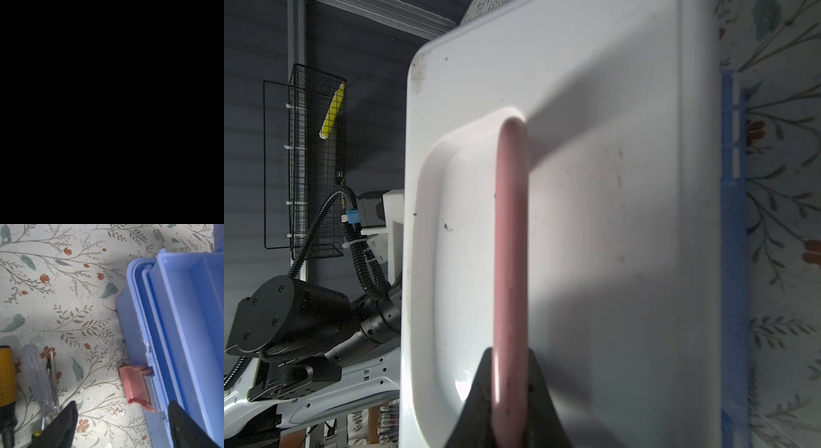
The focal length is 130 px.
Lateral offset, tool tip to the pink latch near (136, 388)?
Right by 1.9 cm.
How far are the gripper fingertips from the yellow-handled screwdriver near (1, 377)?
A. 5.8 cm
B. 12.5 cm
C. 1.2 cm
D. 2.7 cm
B.
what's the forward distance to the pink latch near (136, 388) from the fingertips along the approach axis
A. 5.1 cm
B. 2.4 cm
A.
